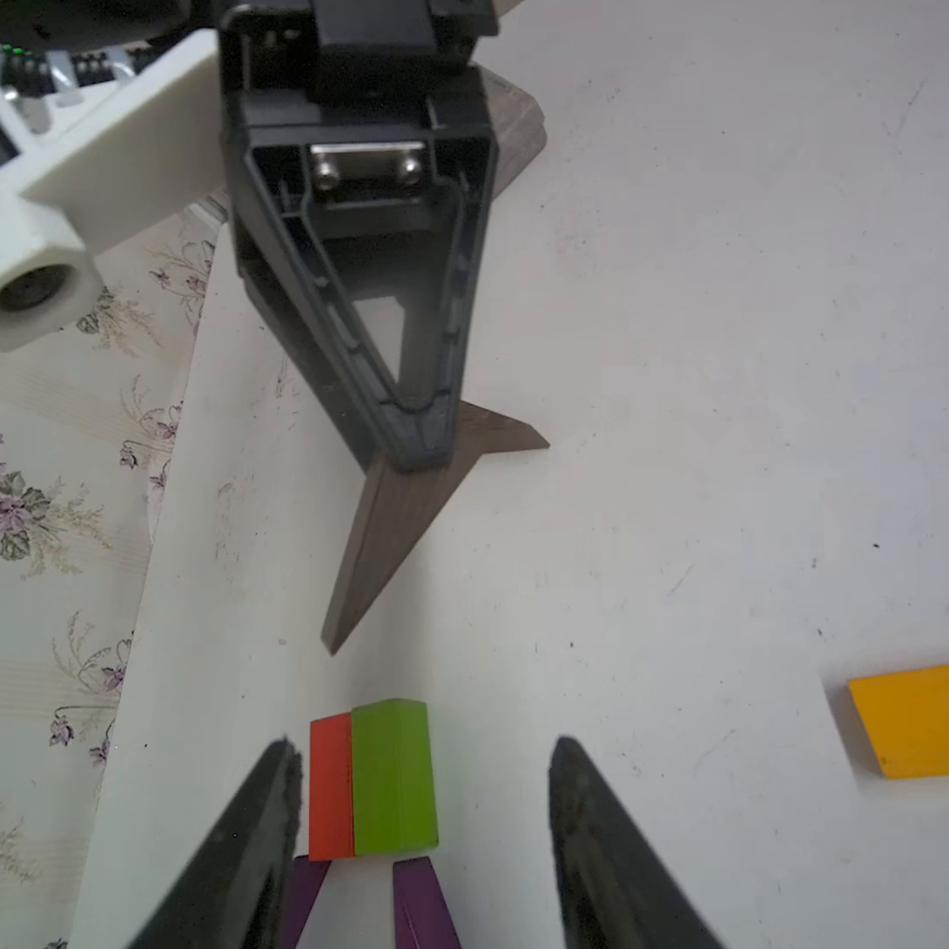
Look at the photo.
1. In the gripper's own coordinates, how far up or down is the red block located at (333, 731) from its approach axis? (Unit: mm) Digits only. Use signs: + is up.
-178
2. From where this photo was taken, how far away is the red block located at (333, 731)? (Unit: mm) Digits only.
304
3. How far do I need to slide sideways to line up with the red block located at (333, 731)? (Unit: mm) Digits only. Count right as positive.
-47
